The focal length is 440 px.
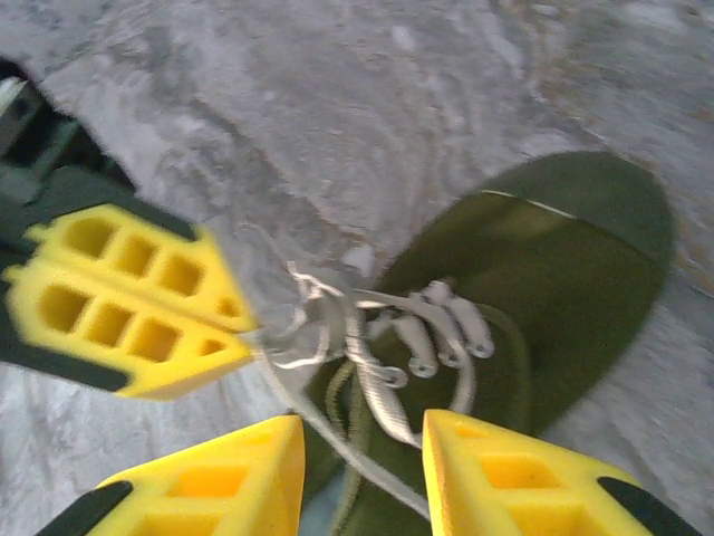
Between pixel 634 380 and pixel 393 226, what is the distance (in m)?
0.143

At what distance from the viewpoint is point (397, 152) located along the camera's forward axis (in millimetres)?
280

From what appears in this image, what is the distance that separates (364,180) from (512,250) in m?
0.124

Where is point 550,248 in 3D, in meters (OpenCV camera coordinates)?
(0.079, -0.008, 0.179)

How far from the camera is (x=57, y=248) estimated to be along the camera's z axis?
0.110m

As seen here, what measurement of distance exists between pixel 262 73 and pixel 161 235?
29.4 centimetres

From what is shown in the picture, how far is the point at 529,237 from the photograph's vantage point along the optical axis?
0.614 ft

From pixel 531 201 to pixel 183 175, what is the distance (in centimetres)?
27.5

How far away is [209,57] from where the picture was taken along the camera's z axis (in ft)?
1.348

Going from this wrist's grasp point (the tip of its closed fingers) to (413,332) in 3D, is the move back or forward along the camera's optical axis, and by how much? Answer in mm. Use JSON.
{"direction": "forward", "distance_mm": 61}

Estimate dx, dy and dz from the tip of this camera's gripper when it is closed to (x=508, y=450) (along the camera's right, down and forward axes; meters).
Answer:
(0.024, -0.005, -0.021)

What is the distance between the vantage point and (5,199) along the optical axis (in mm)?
107

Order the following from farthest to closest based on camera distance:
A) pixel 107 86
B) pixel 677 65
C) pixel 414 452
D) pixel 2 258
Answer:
pixel 107 86 > pixel 677 65 > pixel 414 452 > pixel 2 258

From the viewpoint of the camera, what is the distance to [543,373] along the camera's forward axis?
16.1cm

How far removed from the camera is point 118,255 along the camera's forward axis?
4.56 inches

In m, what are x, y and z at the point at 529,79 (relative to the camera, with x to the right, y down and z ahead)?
(0.104, -0.115, 0.265)

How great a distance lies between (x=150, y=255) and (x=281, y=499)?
0.082 meters

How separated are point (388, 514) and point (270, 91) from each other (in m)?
0.319

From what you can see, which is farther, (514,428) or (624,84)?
(624,84)

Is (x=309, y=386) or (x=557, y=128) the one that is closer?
(x=309, y=386)

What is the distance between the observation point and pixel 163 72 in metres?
0.432

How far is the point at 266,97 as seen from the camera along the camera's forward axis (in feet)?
1.159

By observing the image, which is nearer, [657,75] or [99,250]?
[99,250]

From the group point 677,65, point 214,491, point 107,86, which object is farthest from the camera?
point 107,86

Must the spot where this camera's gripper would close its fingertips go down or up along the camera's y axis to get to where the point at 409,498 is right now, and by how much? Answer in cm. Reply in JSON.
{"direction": "down", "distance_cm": 4.3}

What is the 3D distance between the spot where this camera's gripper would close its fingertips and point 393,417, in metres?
0.056

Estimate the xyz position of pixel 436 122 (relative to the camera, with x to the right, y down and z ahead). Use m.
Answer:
(0.050, -0.094, 0.278)
